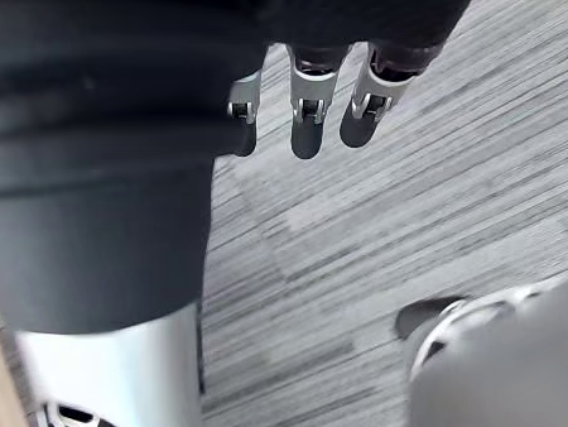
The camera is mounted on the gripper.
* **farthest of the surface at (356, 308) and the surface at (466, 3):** The surface at (356, 308).
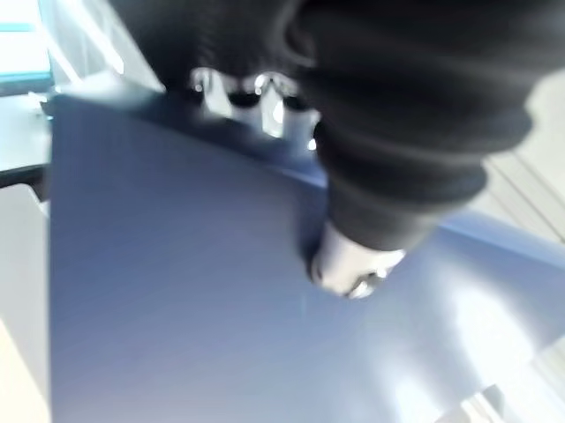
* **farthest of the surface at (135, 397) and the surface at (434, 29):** The surface at (135, 397).
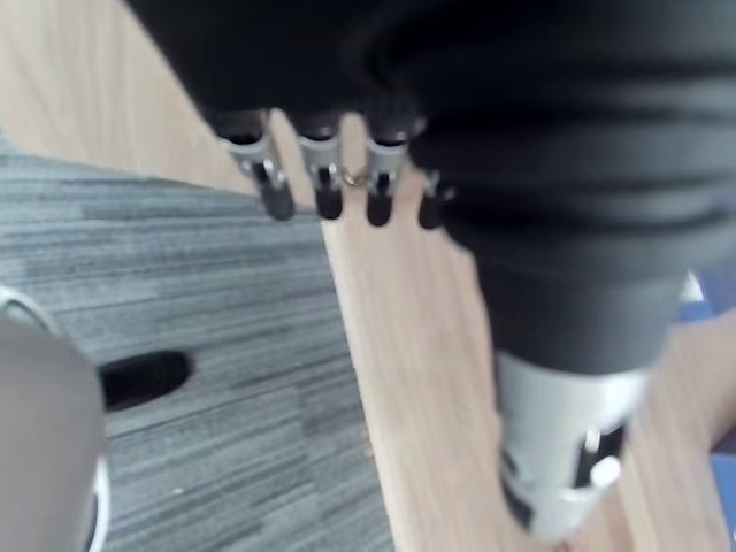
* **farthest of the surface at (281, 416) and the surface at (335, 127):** The surface at (281, 416).
